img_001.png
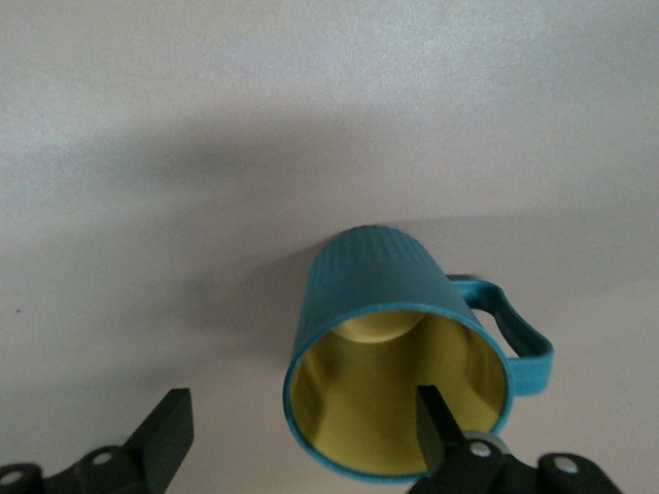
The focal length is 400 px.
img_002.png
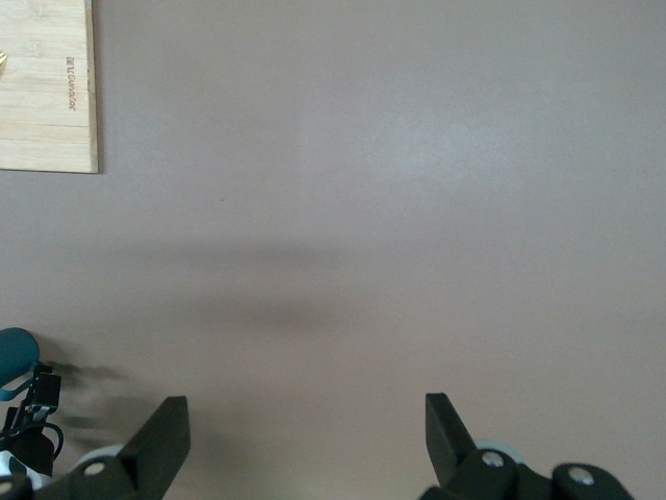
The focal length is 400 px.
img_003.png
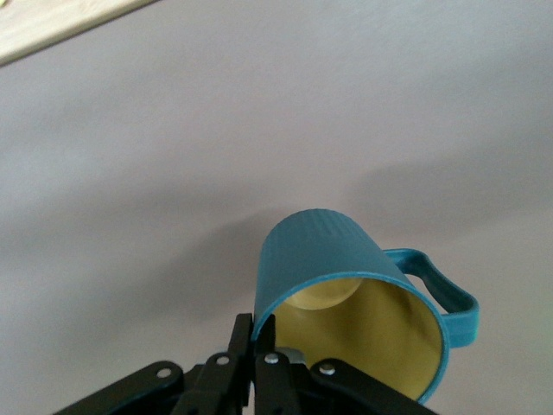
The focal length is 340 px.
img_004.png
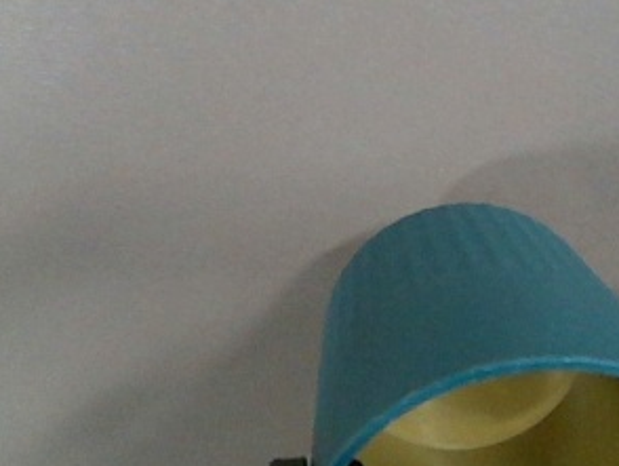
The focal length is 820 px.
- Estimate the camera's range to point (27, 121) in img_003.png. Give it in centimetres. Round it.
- Point (27, 121) in img_003.png sits about 33 cm away.
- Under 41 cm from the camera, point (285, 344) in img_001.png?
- yes
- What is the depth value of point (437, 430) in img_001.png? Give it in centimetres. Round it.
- The camera is 12 cm from point (437, 430) in img_001.png.
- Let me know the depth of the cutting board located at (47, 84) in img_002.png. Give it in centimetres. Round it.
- I'd say 56 cm.
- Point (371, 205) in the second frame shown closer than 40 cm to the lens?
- no
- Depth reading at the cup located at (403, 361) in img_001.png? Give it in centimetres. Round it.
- The cup located at (403, 361) in img_001.png sits about 22 cm away.
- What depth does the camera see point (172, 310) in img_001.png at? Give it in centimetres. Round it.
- 24 cm.
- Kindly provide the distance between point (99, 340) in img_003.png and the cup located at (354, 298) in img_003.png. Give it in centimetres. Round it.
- About 34 cm, straight-line.
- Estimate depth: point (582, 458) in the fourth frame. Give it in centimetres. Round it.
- Depth: 20 cm.
